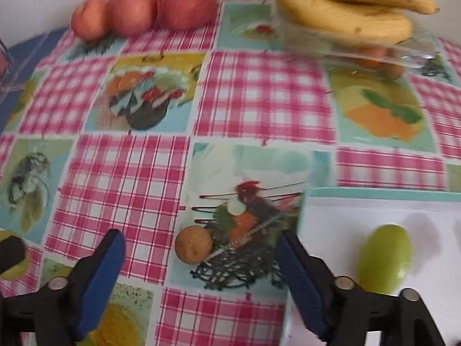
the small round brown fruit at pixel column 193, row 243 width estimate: 26 millimeters
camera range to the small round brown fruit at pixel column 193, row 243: 158 millimeters
